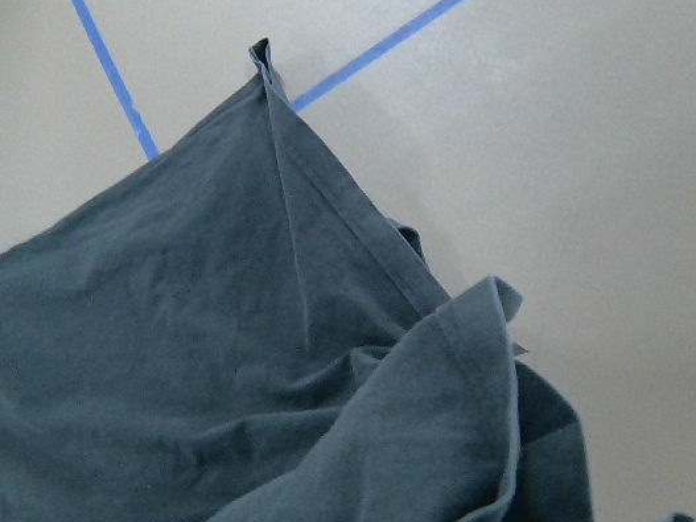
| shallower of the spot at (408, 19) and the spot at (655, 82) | The spot at (655, 82) |
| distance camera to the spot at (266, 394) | 37.1 cm |
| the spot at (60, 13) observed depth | 54.9 cm |
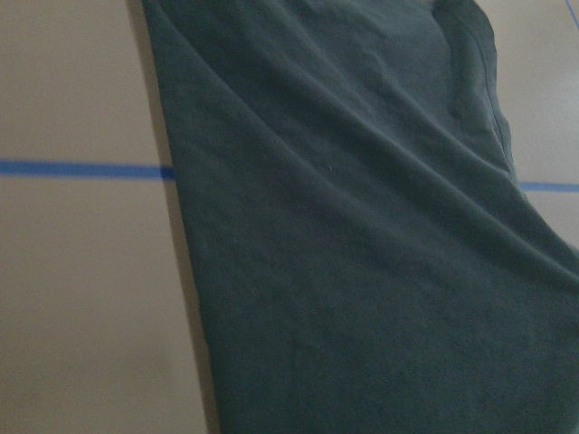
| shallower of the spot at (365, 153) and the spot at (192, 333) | The spot at (192, 333) |
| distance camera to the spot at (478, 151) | 40.5 cm |
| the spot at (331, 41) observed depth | 38.3 cm |
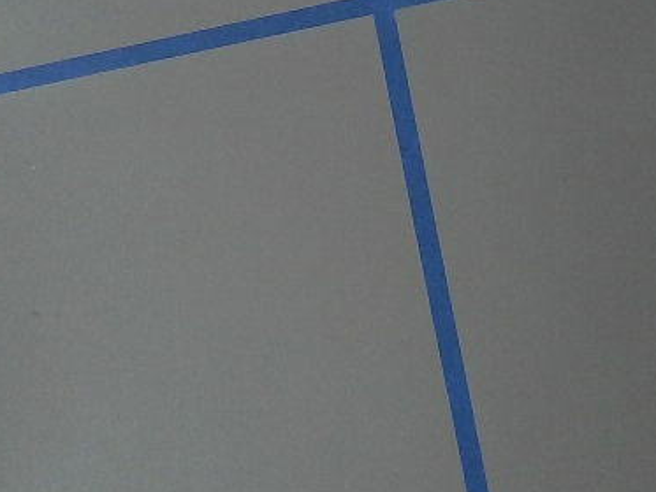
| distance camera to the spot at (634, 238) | 38.2 cm |
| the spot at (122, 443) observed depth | 40.2 cm |
